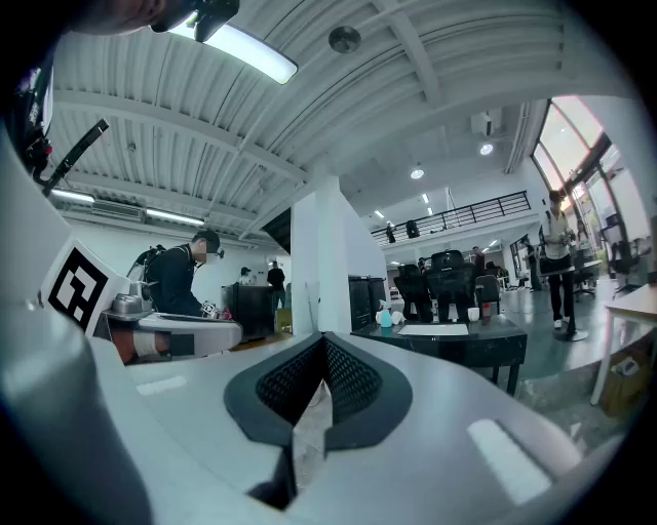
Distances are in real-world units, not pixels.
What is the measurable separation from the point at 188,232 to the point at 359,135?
4496 millimetres

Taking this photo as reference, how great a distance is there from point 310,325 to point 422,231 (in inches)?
258.00

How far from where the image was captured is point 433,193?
638.9cm

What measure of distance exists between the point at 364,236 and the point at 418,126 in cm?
314.0

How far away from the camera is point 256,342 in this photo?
1.068m

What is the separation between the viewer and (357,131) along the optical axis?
1479 mm

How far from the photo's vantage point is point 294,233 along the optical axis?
245.2cm

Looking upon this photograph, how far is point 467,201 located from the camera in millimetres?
4974

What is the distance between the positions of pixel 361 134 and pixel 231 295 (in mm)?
2071

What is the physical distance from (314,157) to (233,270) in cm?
369.9

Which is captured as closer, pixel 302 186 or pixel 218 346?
pixel 218 346

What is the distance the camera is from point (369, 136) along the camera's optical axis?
138.3 cm

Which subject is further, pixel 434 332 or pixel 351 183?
pixel 351 183

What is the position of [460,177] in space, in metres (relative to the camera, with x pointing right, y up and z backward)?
(5.474, 3.359, -4.808)

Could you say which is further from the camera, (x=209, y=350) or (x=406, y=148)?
(x=406, y=148)

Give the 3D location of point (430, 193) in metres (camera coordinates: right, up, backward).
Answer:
(5.059, 3.243, -6.487)

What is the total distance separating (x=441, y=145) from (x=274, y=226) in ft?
19.333

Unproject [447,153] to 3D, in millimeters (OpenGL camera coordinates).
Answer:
(4219, 3751, -4042)

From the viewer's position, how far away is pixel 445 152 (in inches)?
158.35

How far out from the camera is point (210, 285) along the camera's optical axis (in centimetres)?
348.3

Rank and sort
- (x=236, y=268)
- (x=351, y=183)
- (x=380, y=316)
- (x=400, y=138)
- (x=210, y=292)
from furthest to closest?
(x=351, y=183) → (x=236, y=268) → (x=210, y=292) → (x=400, y=138) → (x=380, y=316)

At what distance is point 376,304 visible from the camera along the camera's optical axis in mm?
2464

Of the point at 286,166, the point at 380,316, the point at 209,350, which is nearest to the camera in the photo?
the point at 209,350
